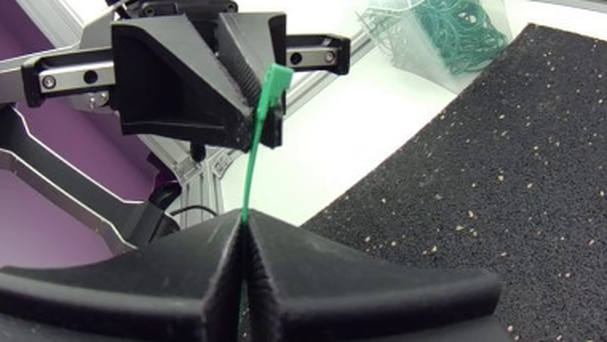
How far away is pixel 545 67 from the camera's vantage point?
0.383m

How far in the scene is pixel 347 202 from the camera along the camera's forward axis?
46.9cm

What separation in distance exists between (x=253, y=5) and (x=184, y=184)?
412mm

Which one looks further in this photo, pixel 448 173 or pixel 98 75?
pixel 448 173

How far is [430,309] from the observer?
1.75 inches

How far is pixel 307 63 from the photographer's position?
181 millimetres

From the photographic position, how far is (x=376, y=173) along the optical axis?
0.473 metres

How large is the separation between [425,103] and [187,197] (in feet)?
1.608

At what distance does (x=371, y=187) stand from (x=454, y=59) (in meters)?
0.209

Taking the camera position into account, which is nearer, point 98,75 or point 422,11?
point 98,75

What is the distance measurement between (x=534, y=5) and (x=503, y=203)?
0.405 metres

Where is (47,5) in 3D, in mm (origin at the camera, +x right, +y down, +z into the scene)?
(-517, -327, 546)

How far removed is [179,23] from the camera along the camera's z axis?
128 mm

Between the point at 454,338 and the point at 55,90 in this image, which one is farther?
the point at 55,90

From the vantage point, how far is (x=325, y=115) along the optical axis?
69.5 centimetres

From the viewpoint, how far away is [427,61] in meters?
0.493

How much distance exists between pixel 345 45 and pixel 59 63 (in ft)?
0.473

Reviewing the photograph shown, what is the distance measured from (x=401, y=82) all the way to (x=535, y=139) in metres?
0.306

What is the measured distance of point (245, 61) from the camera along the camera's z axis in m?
0.113

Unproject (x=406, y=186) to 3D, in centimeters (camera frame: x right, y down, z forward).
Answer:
(12.3, 2.0, 42.3)

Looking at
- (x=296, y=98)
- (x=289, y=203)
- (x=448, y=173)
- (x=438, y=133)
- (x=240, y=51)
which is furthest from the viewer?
(x=296, y=98)

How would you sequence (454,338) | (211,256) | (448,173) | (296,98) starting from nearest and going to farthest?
1. (454,338)
2. (211,256)
3. (448,173)
4. (296,98)

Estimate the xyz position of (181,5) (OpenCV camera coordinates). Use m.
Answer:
(-0.058, -0.080, 0.155)
